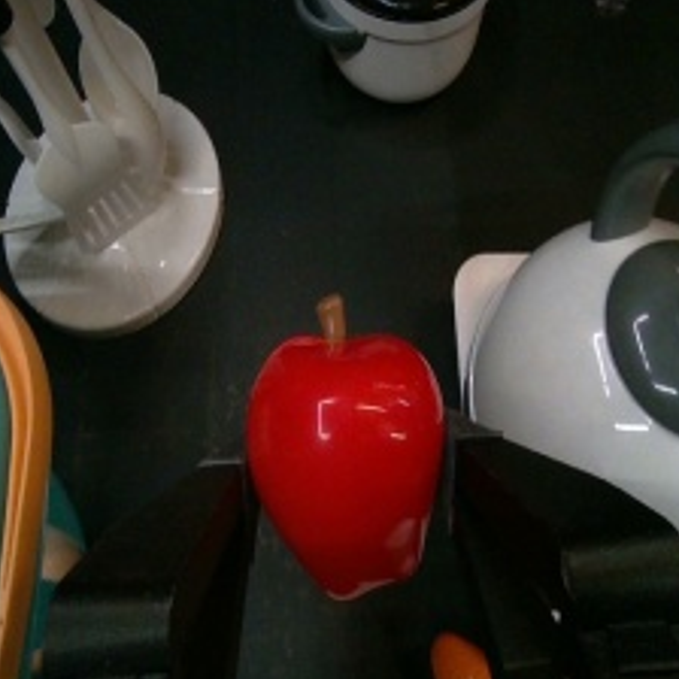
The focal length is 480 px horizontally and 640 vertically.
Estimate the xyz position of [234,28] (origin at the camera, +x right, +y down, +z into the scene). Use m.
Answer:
(-0.074, -0.165, 0.339)

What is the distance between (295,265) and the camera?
0.933 feet

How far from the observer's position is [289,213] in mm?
295

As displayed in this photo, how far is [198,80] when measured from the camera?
0.33 meters

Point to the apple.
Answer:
(344,462)

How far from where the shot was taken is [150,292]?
0.27m

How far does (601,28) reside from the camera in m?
0.33

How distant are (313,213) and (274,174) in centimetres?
3.4

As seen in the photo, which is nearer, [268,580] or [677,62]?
[268,580]

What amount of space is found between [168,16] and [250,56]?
68mm

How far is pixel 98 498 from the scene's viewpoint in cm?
24.6

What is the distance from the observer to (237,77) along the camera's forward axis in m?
0.33

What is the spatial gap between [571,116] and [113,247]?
29.4 centimetres

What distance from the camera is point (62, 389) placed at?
0.26 metres

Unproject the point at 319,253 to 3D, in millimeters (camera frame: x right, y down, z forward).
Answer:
(-12, -39, 286)

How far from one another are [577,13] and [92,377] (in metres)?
0.37

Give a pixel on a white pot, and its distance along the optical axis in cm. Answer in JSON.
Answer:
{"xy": [404, 31], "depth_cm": 28.1}

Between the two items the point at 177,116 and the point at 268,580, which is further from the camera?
the point at 177,116
